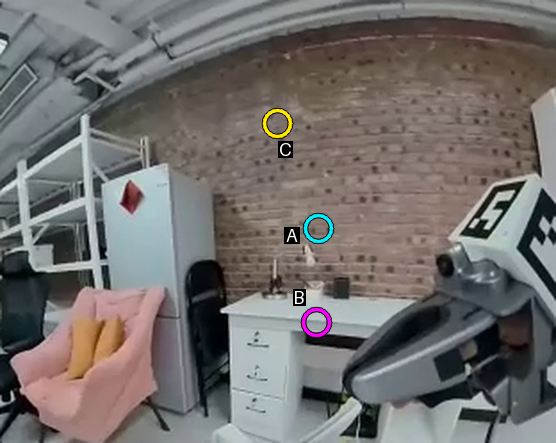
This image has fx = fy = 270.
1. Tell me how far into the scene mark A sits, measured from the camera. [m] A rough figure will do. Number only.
1.8
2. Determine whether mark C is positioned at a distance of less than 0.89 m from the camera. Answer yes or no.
no
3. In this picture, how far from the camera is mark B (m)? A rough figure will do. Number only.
1.2
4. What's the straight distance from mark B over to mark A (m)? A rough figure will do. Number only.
0.7
